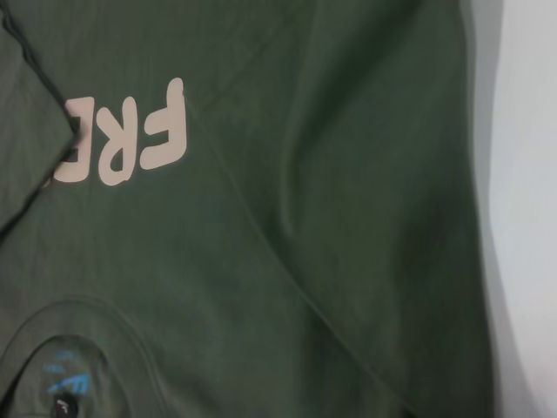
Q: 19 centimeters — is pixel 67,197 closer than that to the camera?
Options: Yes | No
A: No
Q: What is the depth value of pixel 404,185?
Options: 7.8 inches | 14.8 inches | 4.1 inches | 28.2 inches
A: 7.8 inches
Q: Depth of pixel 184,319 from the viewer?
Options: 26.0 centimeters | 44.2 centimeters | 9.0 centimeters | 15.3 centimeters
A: 26.0 centimeters
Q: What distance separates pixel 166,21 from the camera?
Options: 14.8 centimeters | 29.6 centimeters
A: 29.6 centimeters
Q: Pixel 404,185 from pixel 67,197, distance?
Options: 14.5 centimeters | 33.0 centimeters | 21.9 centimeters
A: 21.9 centimeters
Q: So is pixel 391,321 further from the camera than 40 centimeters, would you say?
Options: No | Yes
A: No
